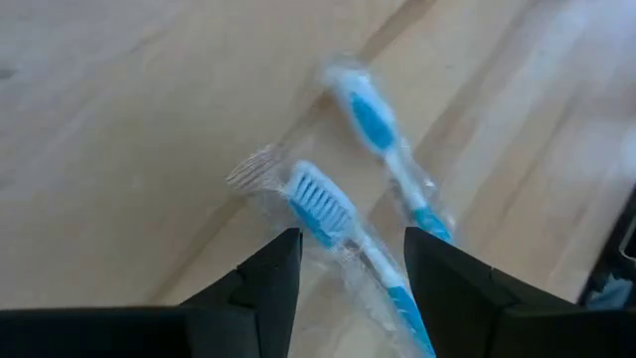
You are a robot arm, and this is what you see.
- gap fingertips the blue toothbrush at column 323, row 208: 1.4 cm
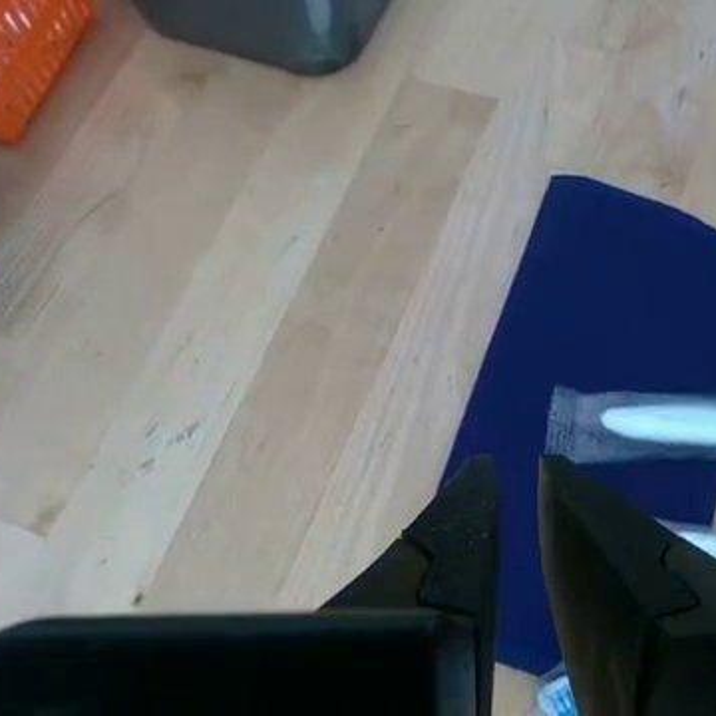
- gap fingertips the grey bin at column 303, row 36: 25.9 cm
